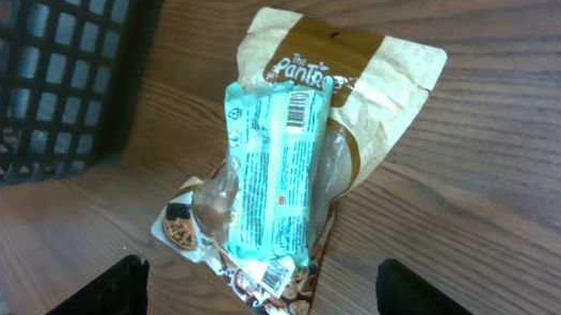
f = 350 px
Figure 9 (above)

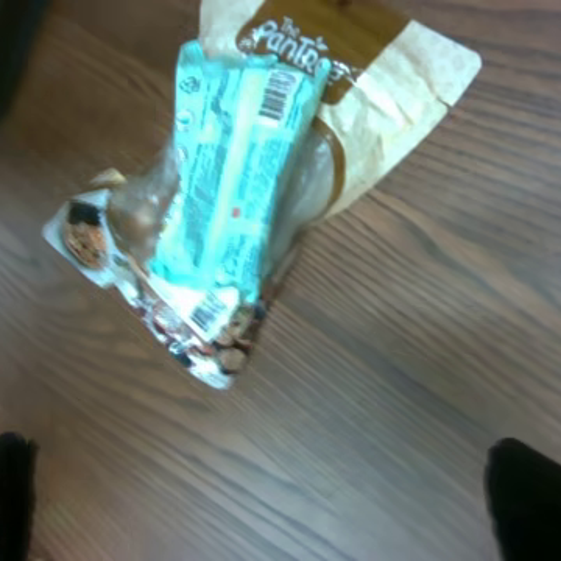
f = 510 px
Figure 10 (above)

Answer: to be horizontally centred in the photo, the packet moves left.
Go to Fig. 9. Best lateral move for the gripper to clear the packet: left.
